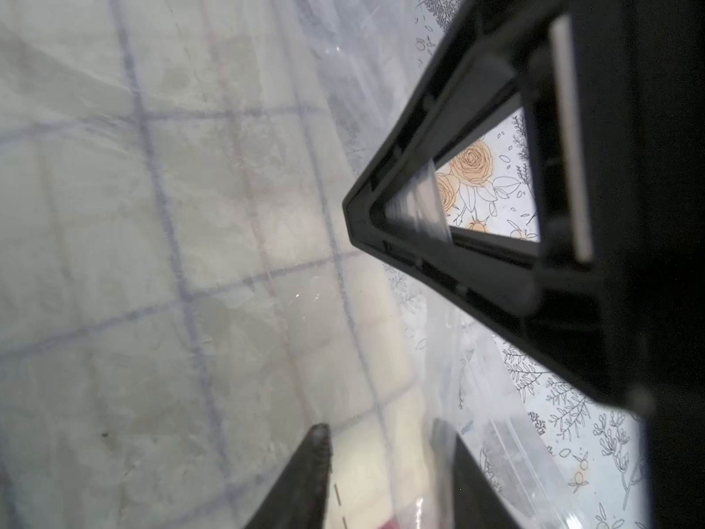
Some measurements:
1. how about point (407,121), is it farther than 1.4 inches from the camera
Yes.
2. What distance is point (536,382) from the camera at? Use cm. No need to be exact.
19 centimetres.
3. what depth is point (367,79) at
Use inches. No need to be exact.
8 inches.
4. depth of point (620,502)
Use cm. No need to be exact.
19 centimetres.
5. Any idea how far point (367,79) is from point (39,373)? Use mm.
223 millimetres.
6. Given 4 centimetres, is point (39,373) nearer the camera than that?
No.
